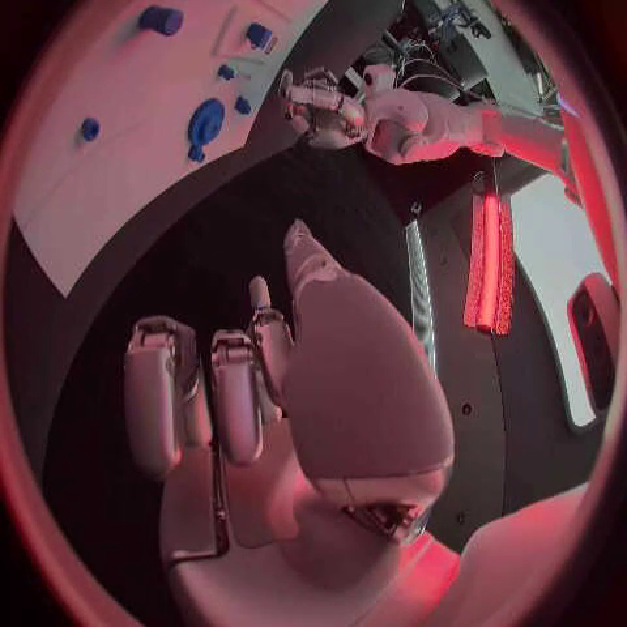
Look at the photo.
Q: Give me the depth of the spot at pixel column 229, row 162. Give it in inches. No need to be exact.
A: 13
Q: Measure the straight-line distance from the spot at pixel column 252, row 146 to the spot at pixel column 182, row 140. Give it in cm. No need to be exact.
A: 26
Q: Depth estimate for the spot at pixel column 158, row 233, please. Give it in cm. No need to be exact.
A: 25
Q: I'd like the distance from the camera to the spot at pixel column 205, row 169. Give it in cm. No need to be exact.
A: 27
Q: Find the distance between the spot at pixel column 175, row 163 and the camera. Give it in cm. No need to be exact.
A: 18
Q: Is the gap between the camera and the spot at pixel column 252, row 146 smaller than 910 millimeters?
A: Yes.
